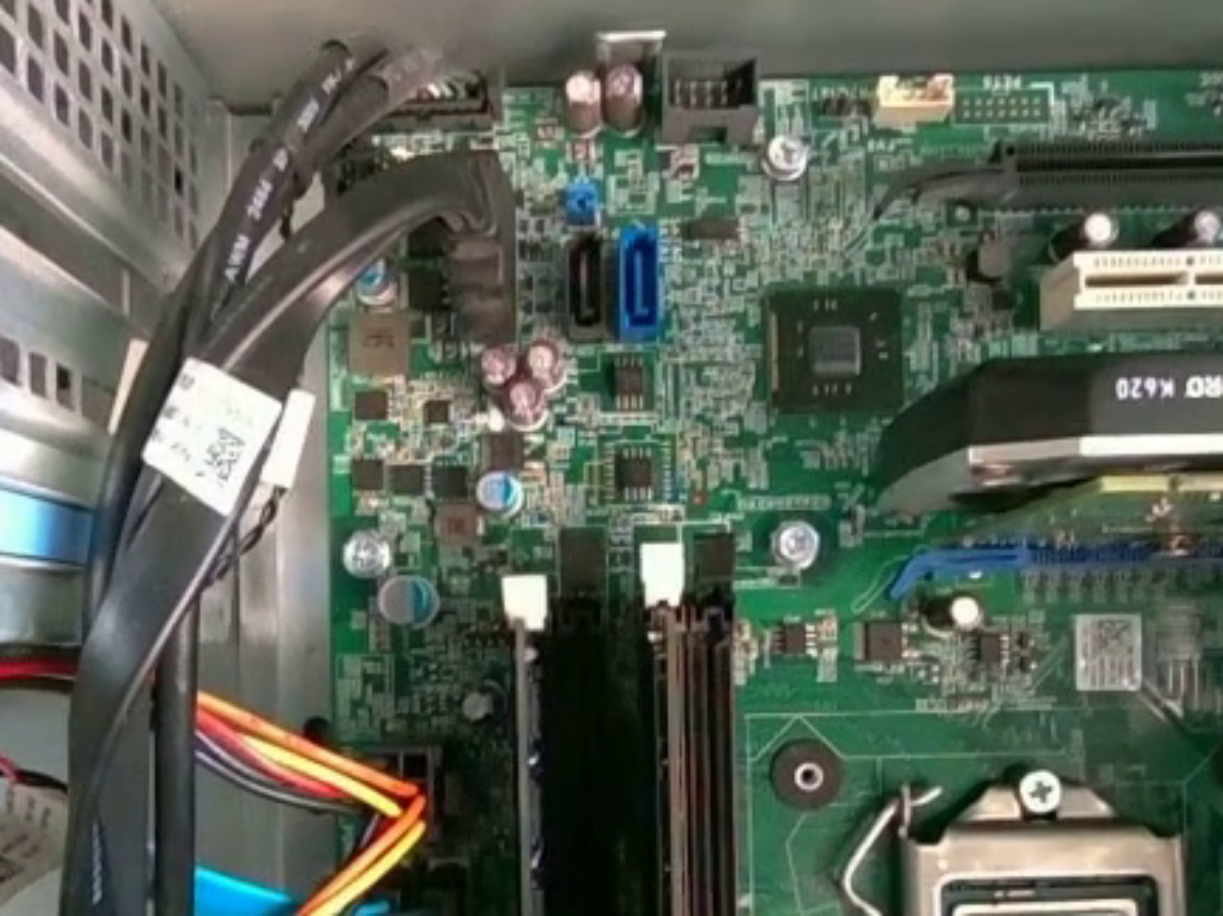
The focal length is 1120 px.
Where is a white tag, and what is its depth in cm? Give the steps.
Position in the image: (212, 432)
Endpoints: (184, 490), (236, 381)
Apparent span = √((236 - 184)² + (490 - 381)²) = 121 px
True span ≈ 1.3 cm
Depth = focal length · true span / apparent span = 1120 · 1.3 / 121 = 12.0 cm
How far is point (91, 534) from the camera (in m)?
0.13
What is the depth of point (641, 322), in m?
0.18
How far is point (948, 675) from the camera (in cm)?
18.5
